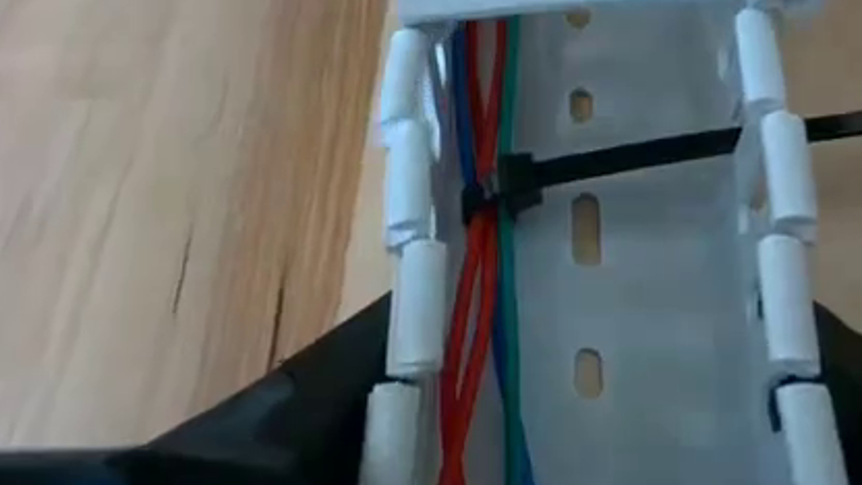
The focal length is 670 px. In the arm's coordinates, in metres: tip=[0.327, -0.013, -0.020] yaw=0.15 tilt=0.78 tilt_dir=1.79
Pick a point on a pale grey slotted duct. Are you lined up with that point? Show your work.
Pale grey slotted duct: at (649, 293)
Spot straight below the gripper: (581, 320)
Gap right in the image ≈ 0.012 m
Gap up in the image ≈ 0.005 m
Image right, in the arm's axes = (cos(yaw), sin(yaw)) = (cos(0.15), sin(0.15)) = (0.989, 0.149)
Image up, in the arm's axes = (-sin(yaw), cos(yaw)) = (-0.149, 0.989)
Move = gap right · image right + gap up · image up = 0.012 · (0.989, 0.149) + 0.005 · (-0.149, 0.989) = (0.011, 0.007) m
New position = tip + move = (0.327, -0.013) + (0.011, 0.007) = (0.338, -0.006) m
Length of the move = √(0.011² + 0.007²) = 0.013 m
Lined up (within 0.02 m)? 0.013 < 0.02, so yes
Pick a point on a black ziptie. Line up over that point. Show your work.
Black ziptie: at (678, 146)
Spot straight below the gripper: (581, 320)
Gap right in the image ≈ 0.019 m
Gap up in the image ≈ 0.030 m
Image right, in the arm's axes = (cos(yaw), sin(yaw)) = (cos(0.15), sin(0.15)) = (0.989, 0.149)
Image up, in the arm's axes = (-sin(yaw), cos(yaw)) = (-0.149, 0.989)
Move = gap right · image right + gap up · image up = 0.019 · (0.989, 0.149) + 0.030 · (-0.149, 0.989) = (0.014, 0.033) m
New position = tip + move = (0.327, -0.013) + (0.014, 0.033) = (0.341, 0.020) m
Length of the move = √(0.014² + 0.033²) = 0.036 m
Lined up to begin with (within 0.02 m)? 0.036 ≥ 0.02, so no
